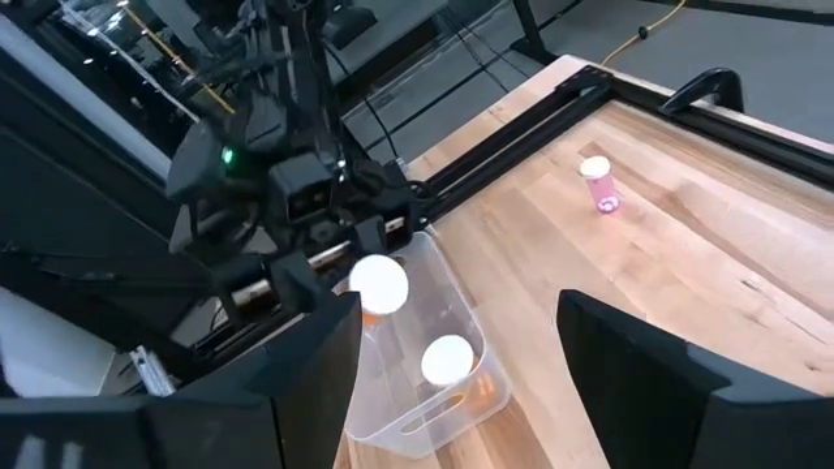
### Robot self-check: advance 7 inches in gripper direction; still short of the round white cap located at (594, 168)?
Yes

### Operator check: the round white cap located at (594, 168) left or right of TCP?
right

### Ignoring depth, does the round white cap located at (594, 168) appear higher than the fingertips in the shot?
Yes

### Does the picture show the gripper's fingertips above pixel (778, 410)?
Yes

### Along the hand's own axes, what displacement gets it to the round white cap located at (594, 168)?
6.4 inches right, 1.3 inches down, 13.1 inches forward

